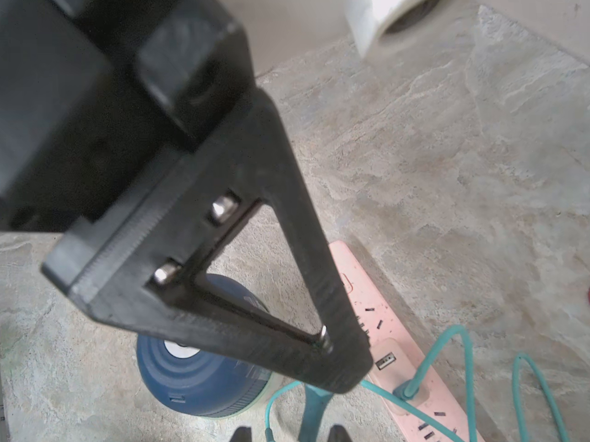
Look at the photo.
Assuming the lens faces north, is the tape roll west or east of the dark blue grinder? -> east
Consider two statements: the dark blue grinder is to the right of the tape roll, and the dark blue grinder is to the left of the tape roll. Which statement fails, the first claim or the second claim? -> the first claim
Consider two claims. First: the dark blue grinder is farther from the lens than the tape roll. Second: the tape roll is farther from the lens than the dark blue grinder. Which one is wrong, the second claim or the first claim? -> the second claim
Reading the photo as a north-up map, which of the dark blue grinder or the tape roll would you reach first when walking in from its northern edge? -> the tape roll
